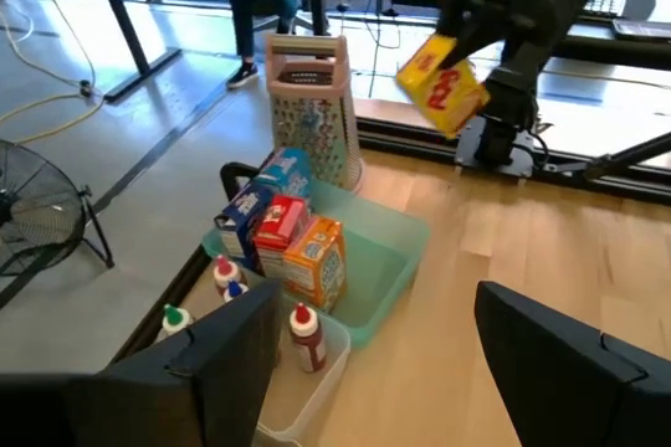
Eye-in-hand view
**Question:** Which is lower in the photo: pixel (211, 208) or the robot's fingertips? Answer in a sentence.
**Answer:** In the photo, the robot's fingertips appear lower than pixel (211, 208).

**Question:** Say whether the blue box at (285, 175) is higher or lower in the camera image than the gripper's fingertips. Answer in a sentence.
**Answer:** In the camera image, the blue box at (285, 175) appears higher than the gripper's fingertips.

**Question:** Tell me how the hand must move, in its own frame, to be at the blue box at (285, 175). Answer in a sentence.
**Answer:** In the end effector's own frame, reaching the blue box at (285, 175) takes a move of 83 mm to the left, 59 mm down and 414 mm forward.

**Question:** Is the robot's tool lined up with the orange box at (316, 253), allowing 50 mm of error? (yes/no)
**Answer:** no

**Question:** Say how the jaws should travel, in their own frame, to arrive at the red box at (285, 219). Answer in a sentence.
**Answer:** The hand-frame displacement from the fingertips to the red box at (285, 219) is 75 mm to the left, 94 mm down and 343 mm forward.

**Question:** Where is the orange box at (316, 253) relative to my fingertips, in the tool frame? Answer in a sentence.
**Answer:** The fingertips will meet the orange box at (316, 253) after a gripper-frame move of 37 mm to the left, 118 mm down and 299 mm forward.

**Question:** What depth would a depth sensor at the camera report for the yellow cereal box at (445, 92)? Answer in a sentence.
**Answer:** Seen from the camera, the yellow cereal box at (445, 92) lies at a depth of 493 mm.

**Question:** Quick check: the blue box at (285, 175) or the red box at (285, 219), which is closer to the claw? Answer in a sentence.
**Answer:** Between the blue box at (285, 175) and the red box at (285, 219), the end effector is closest to the red box.

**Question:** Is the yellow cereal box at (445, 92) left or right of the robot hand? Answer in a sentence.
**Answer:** Aligning the TCP with the yellow cereal box at (445, 92) requires a shift to the right.

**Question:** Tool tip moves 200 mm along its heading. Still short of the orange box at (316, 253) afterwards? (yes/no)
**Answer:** yes

